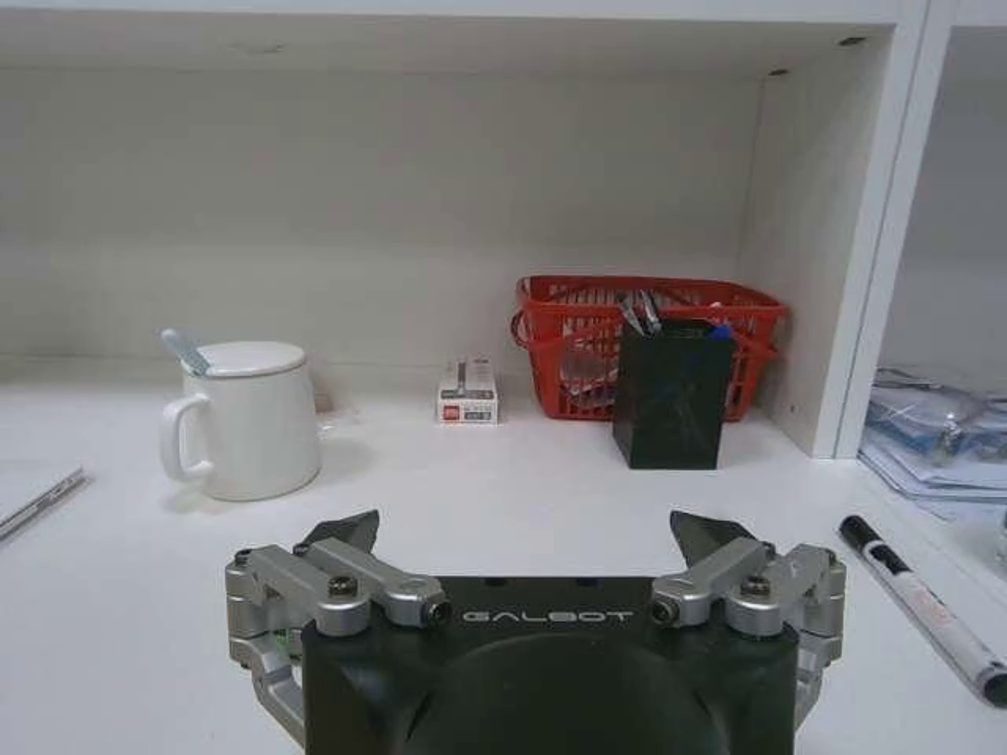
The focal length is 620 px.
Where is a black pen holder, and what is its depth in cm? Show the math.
Pixel: (678, 394)
Endpoints: (666, 468), (680, 320)
Size in the image = √((680 - 666)² + (468 - 320)²) = 149 px
True size ≈ 12.4 cm
Distance from the camera = focal length × true size / size in the image = 620 × 12.4 / 149 = 51.6 cm
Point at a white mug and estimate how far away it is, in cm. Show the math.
Pixel: (247, 420)
Endpoints: (240, 501), (242, 342)
Size in the image = √((242 - 240)² + (501 - 342)²) = 159 px
True size ≈ 11.5 cm
Distance from the camera = focal length × true size / size in the image = 620 × 11.5 / 159 = 44.8 cm
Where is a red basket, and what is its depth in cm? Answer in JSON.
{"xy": [586, 334], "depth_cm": 54.1}
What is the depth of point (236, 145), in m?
0.68
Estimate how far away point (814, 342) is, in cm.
51.2
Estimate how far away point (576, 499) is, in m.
0.44
